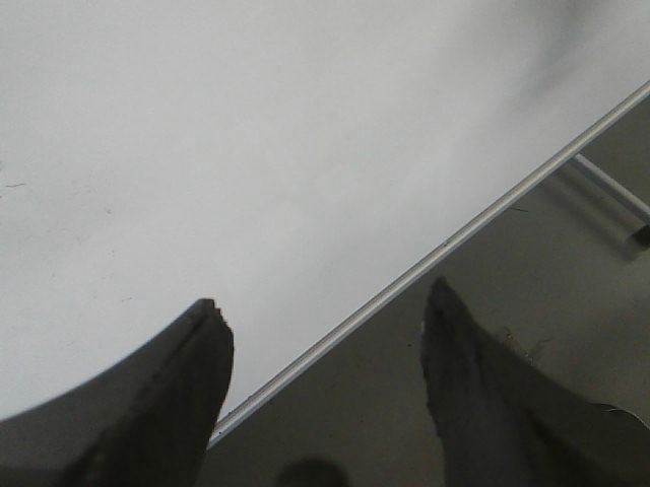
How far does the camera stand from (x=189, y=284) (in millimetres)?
386

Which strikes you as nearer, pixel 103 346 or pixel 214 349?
pixel 214 349

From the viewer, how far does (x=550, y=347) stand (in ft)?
3.309

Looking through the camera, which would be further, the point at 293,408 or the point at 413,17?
the point at 293,408

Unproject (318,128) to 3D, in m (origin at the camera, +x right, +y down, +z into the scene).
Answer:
(-0.006, -0.074, 0.391)

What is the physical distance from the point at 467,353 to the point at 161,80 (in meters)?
0.293

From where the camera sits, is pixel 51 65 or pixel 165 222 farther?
pixel 165 222

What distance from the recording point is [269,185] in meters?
0.390

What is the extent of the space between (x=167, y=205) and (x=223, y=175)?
0.046 m

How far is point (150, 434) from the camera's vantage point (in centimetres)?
7.1

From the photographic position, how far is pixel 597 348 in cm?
100.3

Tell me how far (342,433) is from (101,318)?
2.272 feet

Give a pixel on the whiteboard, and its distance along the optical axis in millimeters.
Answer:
[253,132], 368 millimeters

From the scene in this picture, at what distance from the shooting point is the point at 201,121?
34.6 cm

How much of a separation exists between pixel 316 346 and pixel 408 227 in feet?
0.454

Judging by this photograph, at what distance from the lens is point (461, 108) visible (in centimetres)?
44.3

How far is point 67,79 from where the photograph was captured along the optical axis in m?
0.297

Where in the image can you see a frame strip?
(448, 249)

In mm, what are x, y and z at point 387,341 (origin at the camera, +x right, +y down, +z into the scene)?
(126, 242, 1021)
